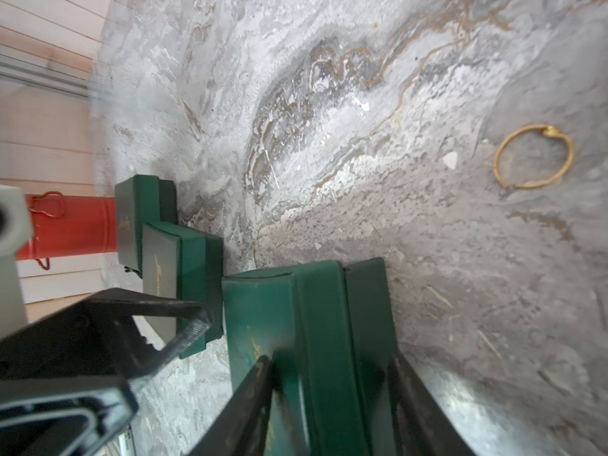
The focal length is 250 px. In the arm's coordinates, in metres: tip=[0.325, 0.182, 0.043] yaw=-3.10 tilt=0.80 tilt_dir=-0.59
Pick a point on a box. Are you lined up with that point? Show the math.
Box: pixel (323, 315)
Where the gripper would land if lowered vertically: (335, 370)
Gap right in the image ≈ 0.000 m
Gap up in the image ≈ 0.022 m
Image right, in the arm's axes = (cos(yaw), sin(yaw)) = (cos(-3.10), sin(-3.10)) = (-0.999, -0.042)
Image up, in the arm's axes = (-sin(yaw), cos(yaw)) = (0.042, -0.999)
Move = gap right × image right + gap up × image up = 0.000 × (-0.999, -0.042) + 0.022 × (0.042, -0.999) = (0.001, -0.022) m
New position = tip + move = (0.325, 0.182) + (0.001, -0.022) = (0.326, 0.160) m
Length of the move = √(0.001² + (-0.022)²) = 0.022 m
Lined up (within 0.02 m)? 0.022 ≥ 0.02, so no
